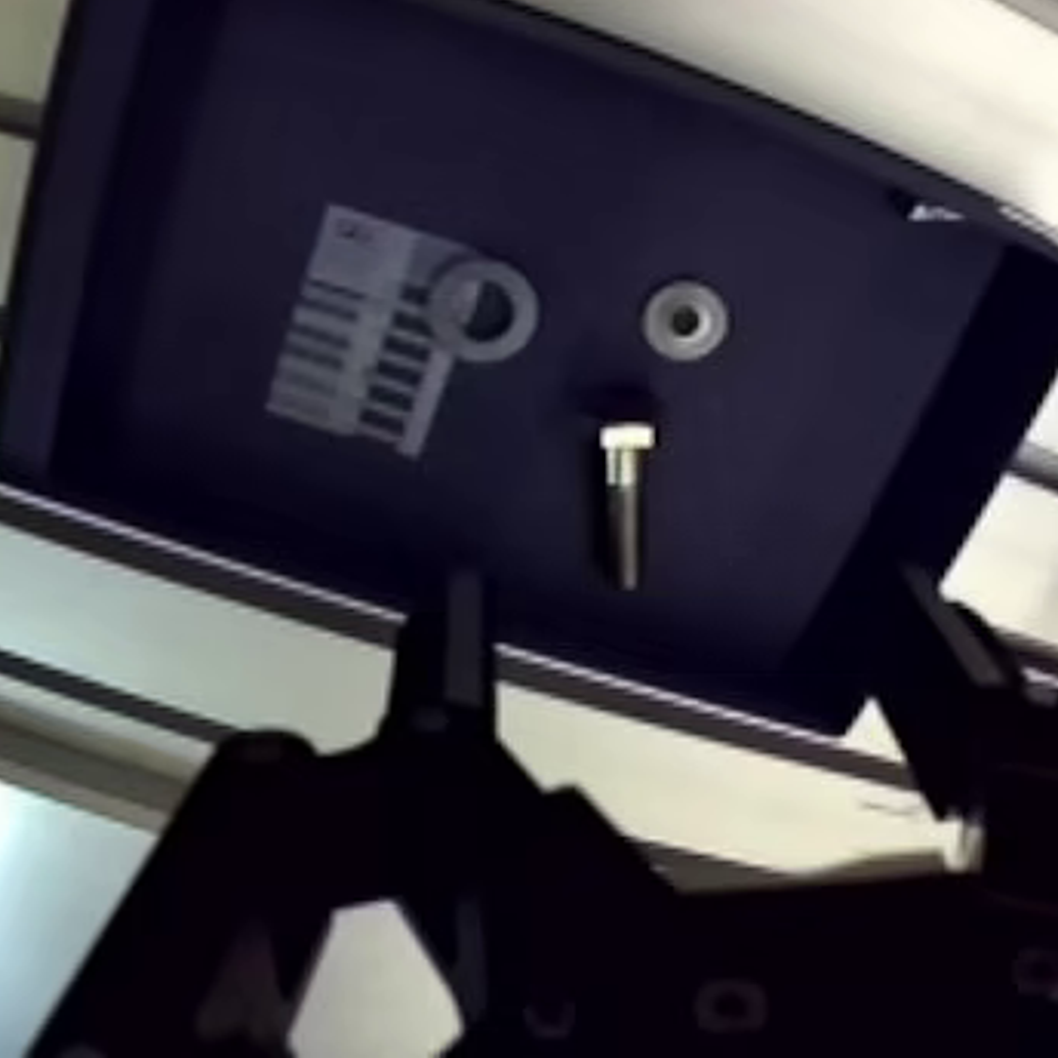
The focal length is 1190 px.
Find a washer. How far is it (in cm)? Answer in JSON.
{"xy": [687, 309], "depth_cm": 24.8}
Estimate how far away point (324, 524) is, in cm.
27.4
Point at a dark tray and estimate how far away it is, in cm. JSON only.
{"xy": [315, 109], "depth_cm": 23.0}
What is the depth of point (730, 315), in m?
0.248
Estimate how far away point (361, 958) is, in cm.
34.4
